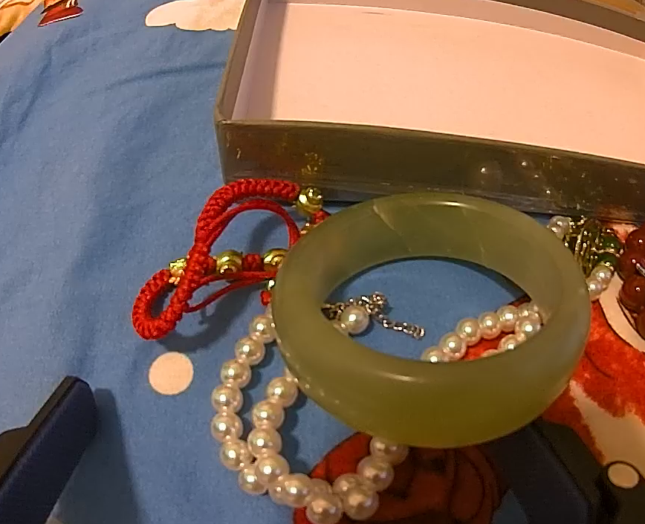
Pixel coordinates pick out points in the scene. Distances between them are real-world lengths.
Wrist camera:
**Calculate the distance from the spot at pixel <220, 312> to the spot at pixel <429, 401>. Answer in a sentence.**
In the real scene, the spot at pixel <220, 312> and the spot at pixel <429, 401> are separated by 0.068 m, point to point.

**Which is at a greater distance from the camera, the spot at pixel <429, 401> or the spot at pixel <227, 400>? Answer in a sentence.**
Depth comparison of the spot at pixel <429, 401> and the spot at pixel <227, 400>: the farther is the spot at pixel <227, 400>.

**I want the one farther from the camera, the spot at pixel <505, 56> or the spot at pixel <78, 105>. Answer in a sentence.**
Between the spot at pixel <505, 56> and the spot at pixel <78, 105>, the greater distance from the camera belongs to the spot at pixel <505, 56>.

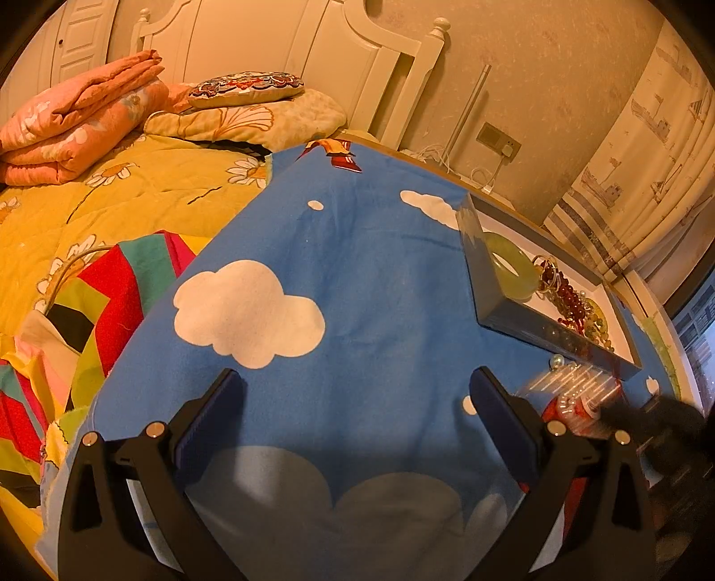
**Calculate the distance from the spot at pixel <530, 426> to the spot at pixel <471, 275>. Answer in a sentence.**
In the real scene, the spot at pixel <530, 426> and the spot at pixel <471, 275> are separated by 0.167 m, point to point.

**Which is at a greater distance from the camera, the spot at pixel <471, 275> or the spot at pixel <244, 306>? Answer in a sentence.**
Depth comparison of the spot at pixel <471, 275> and the spot at pixel <244, 306>: the farther is the spot at pixel <471, 275>.

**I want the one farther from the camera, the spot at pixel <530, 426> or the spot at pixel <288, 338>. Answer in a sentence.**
Between the spot at pixel <530, 426> and the spot at pixel <288, 338>, the greater distance from the camera belongs to the spot at pixel <288, 338>.

